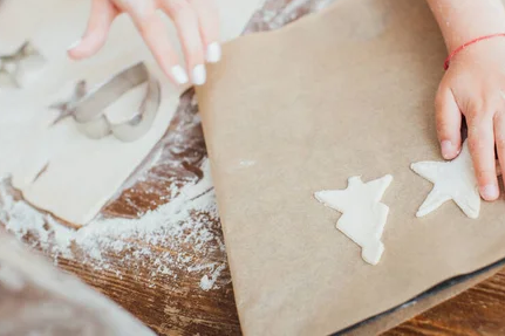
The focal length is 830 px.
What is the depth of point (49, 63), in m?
0.745
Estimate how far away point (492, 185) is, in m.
0.523
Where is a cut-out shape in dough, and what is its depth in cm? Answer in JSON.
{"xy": [361, 213], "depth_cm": 54.0}
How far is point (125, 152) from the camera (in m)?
0.650
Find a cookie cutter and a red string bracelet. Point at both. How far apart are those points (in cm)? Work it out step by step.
Cookie cutter: at (109, 96), depth ~ 68.0 cm
Red string bracelet: at (471, 43), depth ~ 58.4 cm
Offset in the image plane ~ 28.0 cm
Depth offset = 68.0 - 58.4 = 9.6 cm
Total distance = sqrt(offset in the image plane**2 + depth offset**2) = sqrt(28.0**2 + 9.6**2) = 29.6 cm
